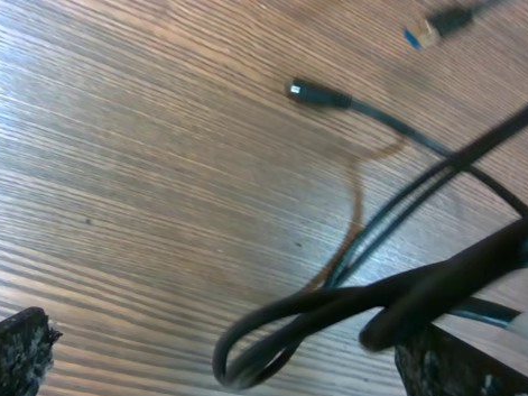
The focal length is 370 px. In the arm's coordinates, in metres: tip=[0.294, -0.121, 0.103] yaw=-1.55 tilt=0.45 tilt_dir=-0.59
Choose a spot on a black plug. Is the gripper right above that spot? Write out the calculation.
Black plug: pixel (308, 93)
Spot straight below the gripper: (171, 243)
Offset right in the picture ≈ 0.082 m
Offset up in the picture ≈ 0.087 m
Picture right, in the arm's axes = (cos(yaw), sin(yaw)) = (cos(-1.55), sin(-1.55)) = (0.021, -1.000)
Picture up, in the arm's axes = (-sin(yaw), cos(yaw)) = (1.000, 0.021)
Move = offset right * picture right + offset up * picture up = 0.082 * (0.021, -1.000) + 0.087 * (1.000, 0.021) = (0.089, -0.080) m
Target = tip + move = (0.294, -0.121) + (0.089, -0.080) = (0.383, -0.201) m
Length of the move = sqrt(0.089^2 + (-0.080)^2) = 0.120 m
Lined up (within 0.02 m)? 0.120 >= 0.02, so no
